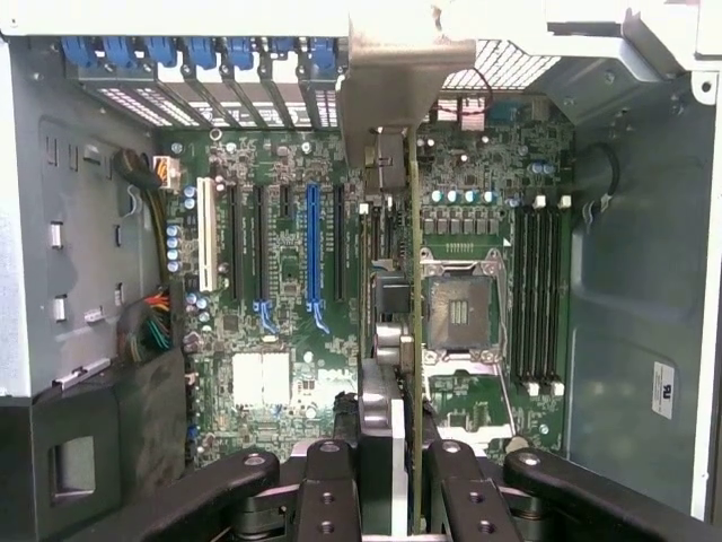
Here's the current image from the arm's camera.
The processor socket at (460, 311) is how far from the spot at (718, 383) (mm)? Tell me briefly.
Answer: Estimated: 173 millimetres.
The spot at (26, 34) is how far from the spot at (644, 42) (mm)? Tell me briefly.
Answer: Estimated: 283 millimetres.
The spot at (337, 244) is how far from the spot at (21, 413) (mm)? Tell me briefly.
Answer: Estimated: 218 millimetres.
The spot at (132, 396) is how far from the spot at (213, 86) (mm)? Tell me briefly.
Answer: Estimated: 184 millimetres.
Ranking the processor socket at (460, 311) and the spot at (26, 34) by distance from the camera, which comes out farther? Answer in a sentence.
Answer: The processor socket at (460, 311) lies farther out.
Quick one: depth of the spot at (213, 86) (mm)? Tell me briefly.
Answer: 248 millimetres, roughly.
